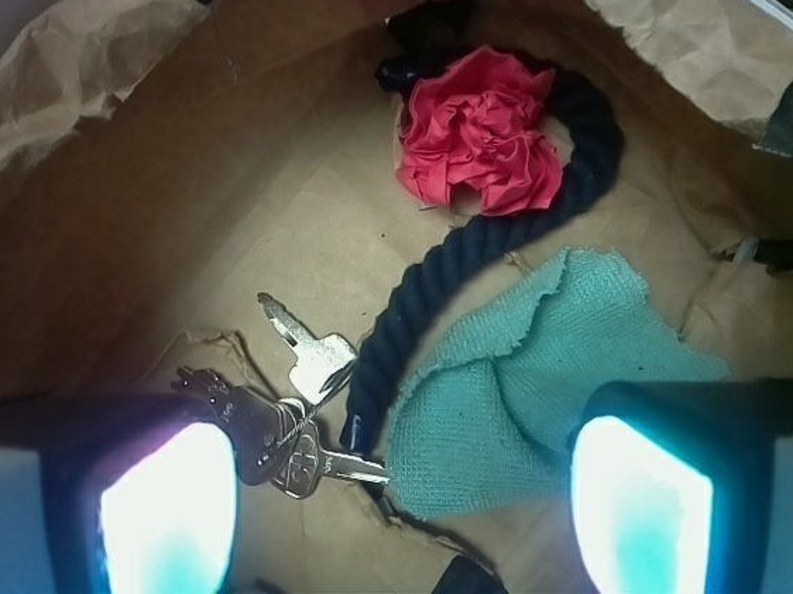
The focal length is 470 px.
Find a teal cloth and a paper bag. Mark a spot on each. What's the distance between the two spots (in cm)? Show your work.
Teal cloth: at (552, 376), depth ≈ 16.5 cm
Paper bag: at (129, 185), depth ≈ 16.1 cm
Difference across the image ≈ 16.5 cm
Depth difference = 16.5 - 16.1 = 0.4 cm
Straight-line distance = sqrt(difference across the image^2 + depth difference^2) = sqrt(16.5^2 + 0.4^2) = 16.5 cm
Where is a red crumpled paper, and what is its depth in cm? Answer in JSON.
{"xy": [479, 131], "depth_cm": 14.7}
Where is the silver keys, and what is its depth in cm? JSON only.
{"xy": [289, 404], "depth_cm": 17.8}
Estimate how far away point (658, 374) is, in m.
0.16
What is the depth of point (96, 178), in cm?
14.9
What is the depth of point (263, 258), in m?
0.19
